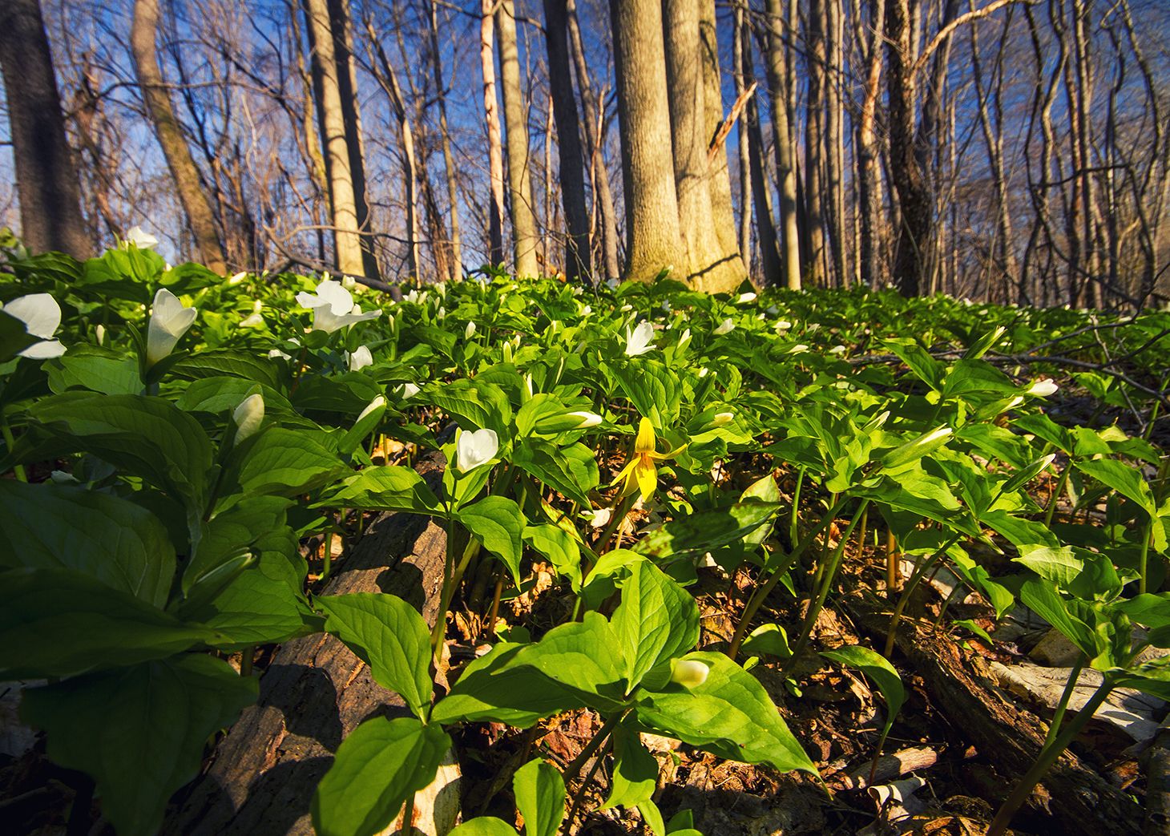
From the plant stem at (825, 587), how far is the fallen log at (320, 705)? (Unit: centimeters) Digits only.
44.8
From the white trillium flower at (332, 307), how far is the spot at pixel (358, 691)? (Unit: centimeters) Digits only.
36.8
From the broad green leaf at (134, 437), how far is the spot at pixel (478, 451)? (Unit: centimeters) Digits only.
22.0
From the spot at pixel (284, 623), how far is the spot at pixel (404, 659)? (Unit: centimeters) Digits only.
8.0
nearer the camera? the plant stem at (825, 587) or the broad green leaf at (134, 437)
broad green leaf
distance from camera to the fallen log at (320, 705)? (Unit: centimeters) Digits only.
49.0
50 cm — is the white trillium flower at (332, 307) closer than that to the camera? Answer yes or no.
no
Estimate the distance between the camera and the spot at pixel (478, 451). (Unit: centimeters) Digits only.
52.3
